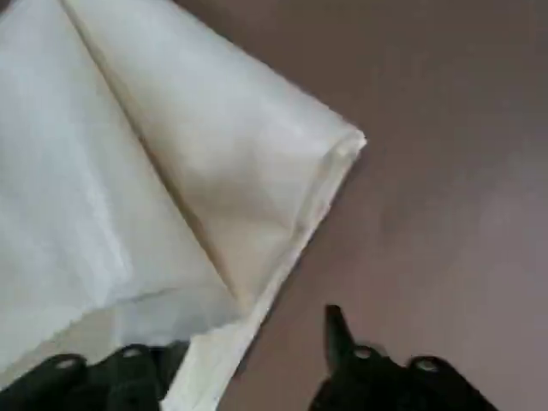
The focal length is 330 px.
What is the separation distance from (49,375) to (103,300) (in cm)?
4.5

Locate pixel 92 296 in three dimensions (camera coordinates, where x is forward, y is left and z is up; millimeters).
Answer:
(140, 77, -37)

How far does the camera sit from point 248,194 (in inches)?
5.79

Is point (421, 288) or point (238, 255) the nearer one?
point (238, 255)

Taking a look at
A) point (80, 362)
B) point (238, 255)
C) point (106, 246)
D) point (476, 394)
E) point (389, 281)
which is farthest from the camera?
point (389, 281)

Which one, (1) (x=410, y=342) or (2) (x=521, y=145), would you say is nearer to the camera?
(2) (x=521, y=145)

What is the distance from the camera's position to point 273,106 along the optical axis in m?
0.142

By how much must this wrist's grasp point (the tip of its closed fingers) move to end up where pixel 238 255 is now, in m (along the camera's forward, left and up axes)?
(0.006, 0.010, 0.029)

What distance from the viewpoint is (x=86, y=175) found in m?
0.139

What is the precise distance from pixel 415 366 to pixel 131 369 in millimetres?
85

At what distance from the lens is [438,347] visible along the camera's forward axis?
0.763ft

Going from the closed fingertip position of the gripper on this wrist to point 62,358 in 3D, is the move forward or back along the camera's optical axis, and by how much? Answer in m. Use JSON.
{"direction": "back", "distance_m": 0.054}

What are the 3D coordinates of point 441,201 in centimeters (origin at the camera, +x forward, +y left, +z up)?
(19.5, -9.8, 0.5)

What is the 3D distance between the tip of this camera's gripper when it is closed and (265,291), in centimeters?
2.4

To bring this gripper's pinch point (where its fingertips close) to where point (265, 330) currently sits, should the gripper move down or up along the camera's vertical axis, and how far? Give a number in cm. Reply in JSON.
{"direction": "down", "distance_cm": 3.3}

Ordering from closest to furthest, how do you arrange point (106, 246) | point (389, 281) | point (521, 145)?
point (106, 246), point (521, 145), point (389, 281)

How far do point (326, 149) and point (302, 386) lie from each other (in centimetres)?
19.0

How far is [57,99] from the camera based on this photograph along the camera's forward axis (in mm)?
138

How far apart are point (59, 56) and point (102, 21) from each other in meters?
0.023

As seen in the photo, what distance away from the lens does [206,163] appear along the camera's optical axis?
0.467ft

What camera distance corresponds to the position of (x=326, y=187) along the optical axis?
0.164 m

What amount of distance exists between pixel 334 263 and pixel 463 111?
0.369 feet

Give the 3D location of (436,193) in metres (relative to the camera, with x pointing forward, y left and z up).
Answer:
(0.193, -0.094, 0.010)

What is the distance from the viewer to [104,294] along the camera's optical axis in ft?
0.446

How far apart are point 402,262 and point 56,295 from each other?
0.672ft

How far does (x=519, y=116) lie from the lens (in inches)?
6.95

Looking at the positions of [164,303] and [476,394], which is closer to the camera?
[476,394]
